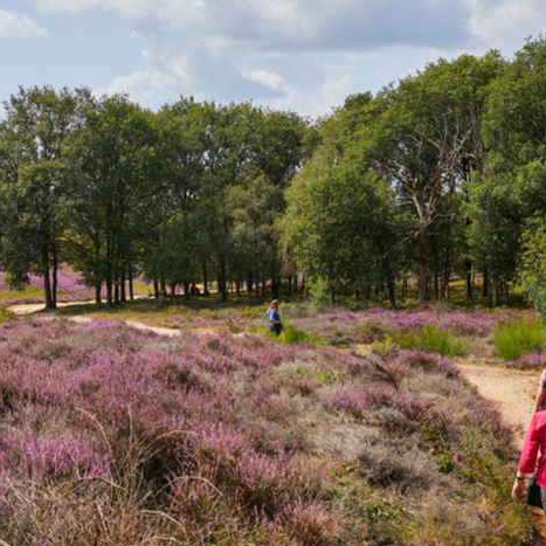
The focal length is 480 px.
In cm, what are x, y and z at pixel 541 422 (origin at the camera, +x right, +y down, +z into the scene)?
(239, 133, 424)

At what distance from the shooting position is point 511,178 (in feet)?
87.3

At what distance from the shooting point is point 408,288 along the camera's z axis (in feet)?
172

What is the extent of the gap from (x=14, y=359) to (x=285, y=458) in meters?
4.46

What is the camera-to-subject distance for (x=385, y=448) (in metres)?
5.56

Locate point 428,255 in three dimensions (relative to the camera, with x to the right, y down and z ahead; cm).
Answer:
(1139, -122, 3576)

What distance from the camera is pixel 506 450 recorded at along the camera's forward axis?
6.87 m

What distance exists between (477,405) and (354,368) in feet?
7.51

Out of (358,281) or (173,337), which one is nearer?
(173,337)

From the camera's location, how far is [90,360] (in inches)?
299

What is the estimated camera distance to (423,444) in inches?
246

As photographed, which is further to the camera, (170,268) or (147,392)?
(170,268)

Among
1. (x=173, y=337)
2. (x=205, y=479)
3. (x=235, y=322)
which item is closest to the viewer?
(x=205, y=479)

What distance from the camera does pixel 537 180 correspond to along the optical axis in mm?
25223

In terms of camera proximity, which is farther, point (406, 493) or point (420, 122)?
point (420, 122)

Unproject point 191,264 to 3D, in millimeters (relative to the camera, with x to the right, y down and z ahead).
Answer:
(-6023, -541, 35730)

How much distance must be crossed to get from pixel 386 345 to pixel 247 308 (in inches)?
691

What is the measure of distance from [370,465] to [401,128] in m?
30.3

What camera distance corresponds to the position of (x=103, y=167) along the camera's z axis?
34255 millimetres

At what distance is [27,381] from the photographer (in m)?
5.65

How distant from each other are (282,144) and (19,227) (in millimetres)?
22143

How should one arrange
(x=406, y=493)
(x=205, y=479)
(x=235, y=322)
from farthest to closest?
(x=235, y=322) > (x=406, y=493) > (x=205, y=479)

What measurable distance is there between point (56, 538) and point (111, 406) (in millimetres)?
2237
